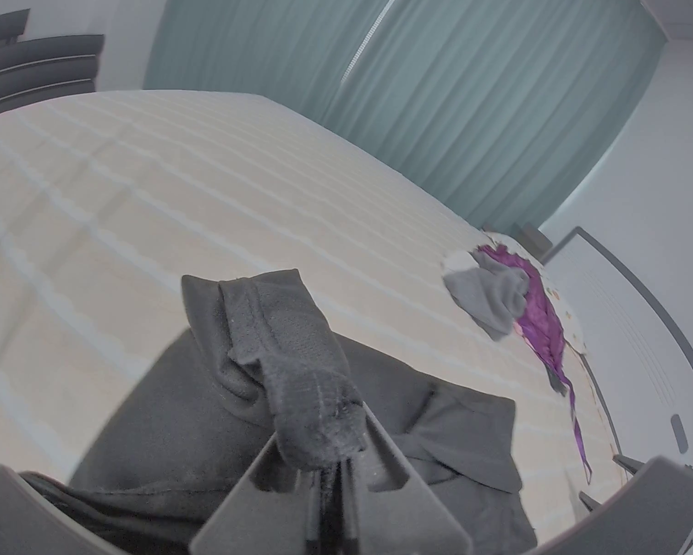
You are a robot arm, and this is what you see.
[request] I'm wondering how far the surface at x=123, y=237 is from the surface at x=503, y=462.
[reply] 45.8 cm
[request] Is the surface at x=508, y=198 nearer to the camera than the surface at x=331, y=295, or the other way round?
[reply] the surface at x=331, y=295
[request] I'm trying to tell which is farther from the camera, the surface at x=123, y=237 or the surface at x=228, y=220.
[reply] the surface at x=228, y=220
